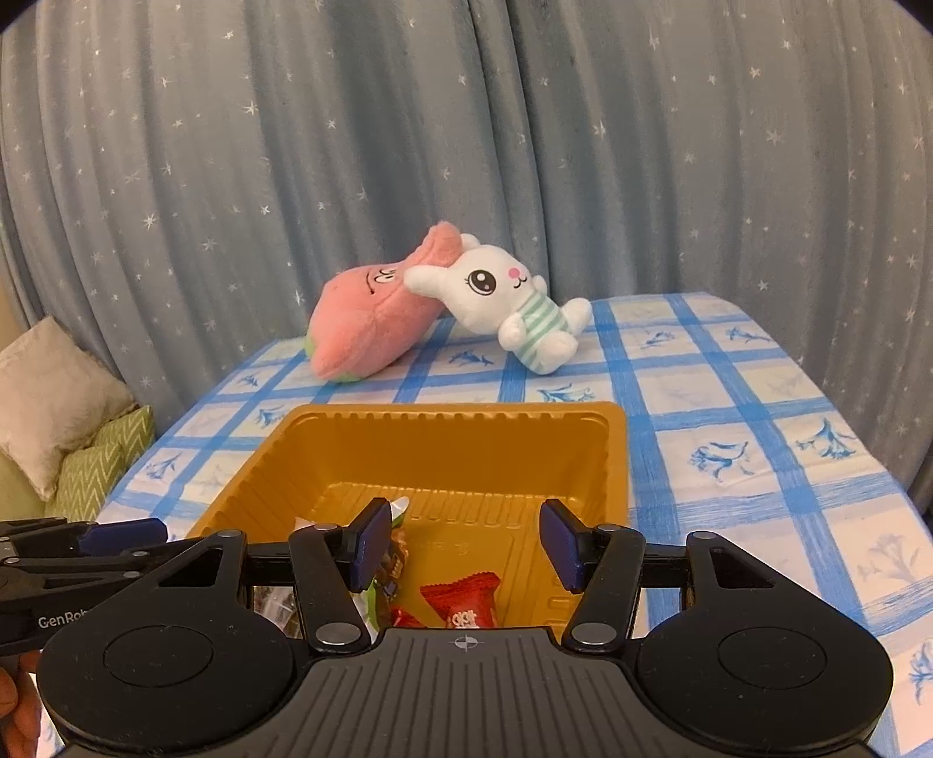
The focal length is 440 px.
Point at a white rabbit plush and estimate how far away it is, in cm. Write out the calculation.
Pixel: (490, 293)
Endpoints: (447, 267), (577, 346)
Span in the image = sqrt((577 - 447)^2 + (346 - 267)^2) = 152 px
Physical span: about 15.3 cm
Distance from the camera = focal length * physical span / span in the image = 440 * 15.3 / 152 = 44.3 cm
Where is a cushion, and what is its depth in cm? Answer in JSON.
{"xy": [98, 467], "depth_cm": 66.4}
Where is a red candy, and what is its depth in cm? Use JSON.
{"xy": [465, 603], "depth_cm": 21.5}
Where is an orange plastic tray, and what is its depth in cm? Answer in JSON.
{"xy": [477, 472], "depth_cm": 31.8}
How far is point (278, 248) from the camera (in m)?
0.700
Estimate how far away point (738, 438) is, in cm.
31.4
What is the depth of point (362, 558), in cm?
9.5
